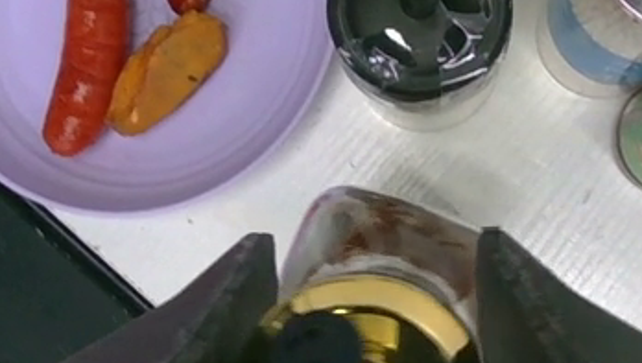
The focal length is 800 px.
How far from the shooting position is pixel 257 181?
1.241 ft

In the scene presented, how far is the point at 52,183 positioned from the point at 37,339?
7.8 cm

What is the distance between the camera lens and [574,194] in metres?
0.354

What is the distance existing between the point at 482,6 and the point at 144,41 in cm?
17.5

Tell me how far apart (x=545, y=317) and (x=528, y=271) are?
0.065ft

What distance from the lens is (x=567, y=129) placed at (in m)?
0.356

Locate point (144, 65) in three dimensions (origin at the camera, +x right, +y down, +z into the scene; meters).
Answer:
(-0.078, -0.052, 0.361)

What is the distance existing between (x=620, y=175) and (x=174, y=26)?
0.699ft

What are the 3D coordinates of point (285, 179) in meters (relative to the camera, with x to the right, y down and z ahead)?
(-0.016, -0.001, 0.376)

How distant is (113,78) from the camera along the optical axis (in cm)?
36.7

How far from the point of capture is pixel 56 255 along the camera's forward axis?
39.5cm

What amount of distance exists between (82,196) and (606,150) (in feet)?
0.783

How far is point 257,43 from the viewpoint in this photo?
1.221ft

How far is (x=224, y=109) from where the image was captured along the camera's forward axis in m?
0.374

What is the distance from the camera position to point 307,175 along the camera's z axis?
37.5 centimetres

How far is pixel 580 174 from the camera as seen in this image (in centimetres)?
35.4

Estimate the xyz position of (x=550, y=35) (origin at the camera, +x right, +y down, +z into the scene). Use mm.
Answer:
(94, -60, 317)

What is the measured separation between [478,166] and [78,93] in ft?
0.603
